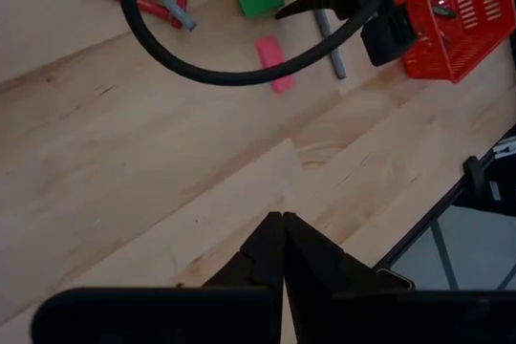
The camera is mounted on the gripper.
Q: vertical gripper-frame offset to the pink eraser (centimetres)? Format: JSON Count up as positive.
A: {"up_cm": 7.0}
Q: how much the gripper must go left-right, up-down and front-back for touching the orange bin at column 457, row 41 (centimetres)? Format: JSON Use signs: + is left and up and forward.
A: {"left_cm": -25.5, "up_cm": 8.3, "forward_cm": 34.7}
Q: Tell me the along-axis distance from the gripper's tips to the pink eraser. (in centimetres) Format: JSON
A: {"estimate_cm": 21.0}
